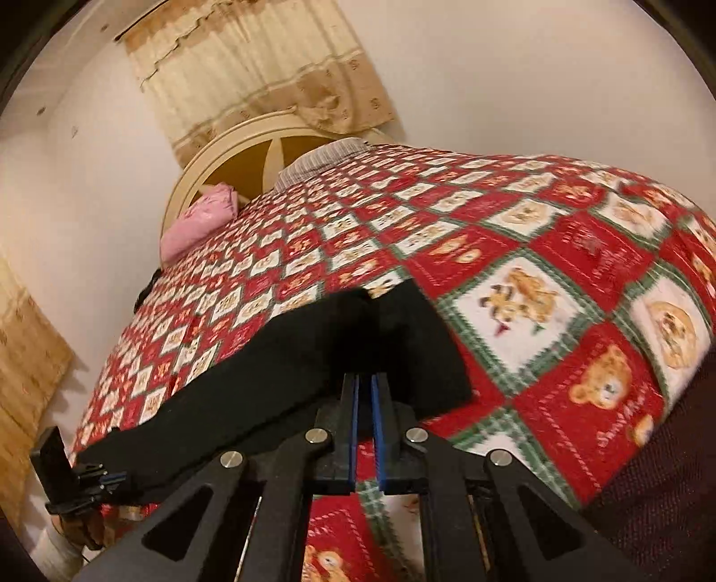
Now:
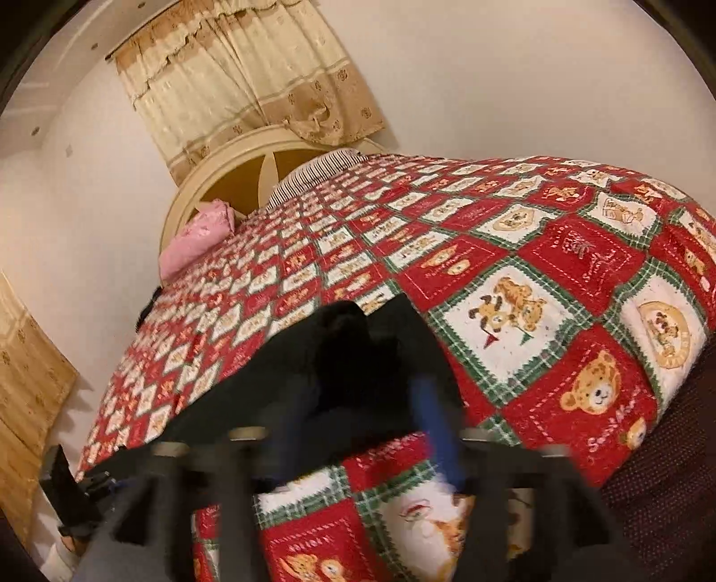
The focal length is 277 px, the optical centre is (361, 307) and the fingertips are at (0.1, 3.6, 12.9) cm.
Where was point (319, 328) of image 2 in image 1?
[328, 312]
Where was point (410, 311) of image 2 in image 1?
[418, 297]
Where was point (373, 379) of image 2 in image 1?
[382, 364]
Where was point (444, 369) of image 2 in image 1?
[453, 356]
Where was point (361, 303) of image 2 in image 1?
[368, 288]
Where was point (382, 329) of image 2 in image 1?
[390, 313]
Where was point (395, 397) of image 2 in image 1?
[404, 383]
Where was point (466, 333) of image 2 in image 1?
[477, 321]
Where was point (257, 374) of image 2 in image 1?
[257, 357]
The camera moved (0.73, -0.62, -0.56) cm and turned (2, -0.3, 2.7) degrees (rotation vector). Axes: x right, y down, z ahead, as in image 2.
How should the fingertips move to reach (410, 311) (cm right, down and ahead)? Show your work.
Match in image 1: (418, 297)
Lens distortion: small
Corrected for the turn = (418, 297) rotated by (-2, 0.3, -2.7) degrees = (419, 304)
Shift in x = 419 - 410 = 9 px, too small to triangulate
Depth by eye ≈ 22.3 cm
Right of the camera = (x - centre x) × depth / focal length = (410 - 361) × 22.3 / 277 = 3.9 cm
Down from the camera = (y - centre y) × depth / focal length = (311 - 307) × 22.3 / 277 = 0.3 cm
From the fingertips = (right, down, depth) - fingertips = (3.9, 0.3, 22.3) - (0.1, 3.6, 12.9) = (3.8, -3.3, 9.4) cm
Between the fingers? no
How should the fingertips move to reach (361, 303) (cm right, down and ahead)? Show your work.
Match in image 1: (368, 288)
Lens distortion: small
Corrected for the turn = (368, 288) rotated by (-2, 0.3, -2.7) degrees = (369, 297)
Shift in x = 369 - 361 = 8 px, too small to triangulate
Depth by eye ≈ 29.3 cm
Right of the camera = (x - centre x) × depth / focal length = (361 - 361) × 29.3 / 277 = 0.0 cm
Down from the camera = (y - centre y) × depth / focal length = (303 - 307) × 29.3 / 277 = -0.4 cm
From the fingertips = (right, down, depth) - fingertips = (0.0, -0.4, 29.3) - (0.1, 3.6, 12.9) = (-0.1, -4.0, 16.4) cm
Between the fingers? no
